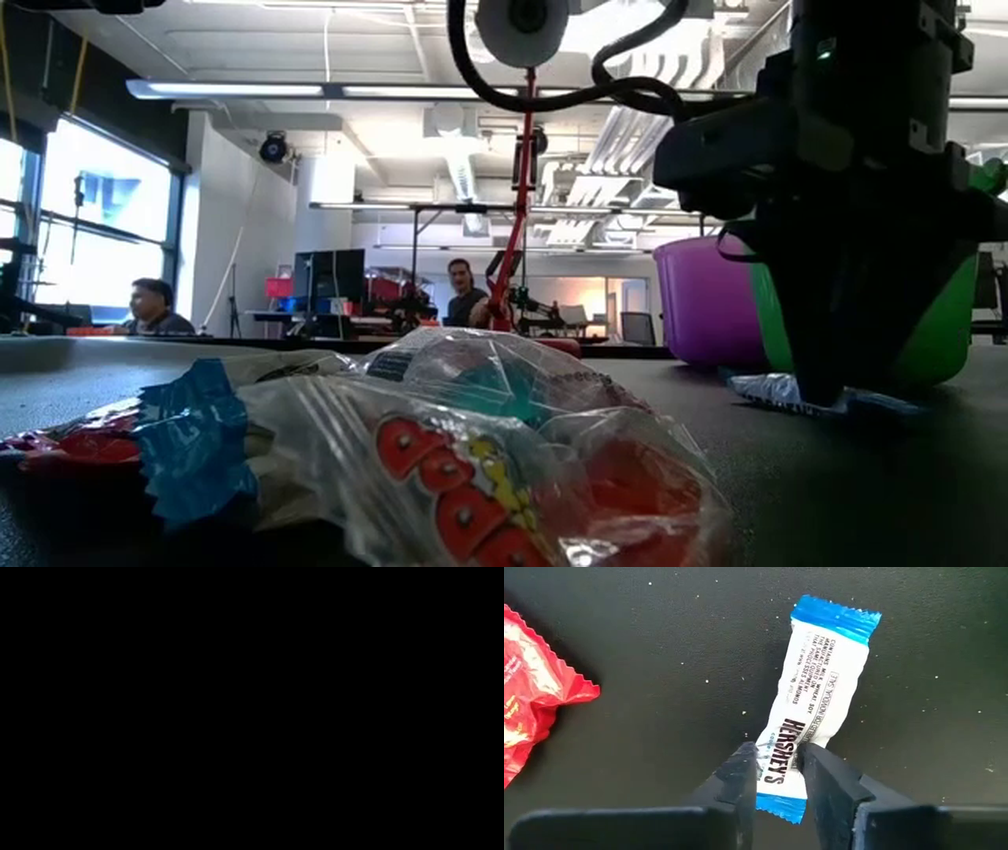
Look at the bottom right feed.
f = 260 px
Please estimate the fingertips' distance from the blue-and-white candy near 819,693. about 1.3in
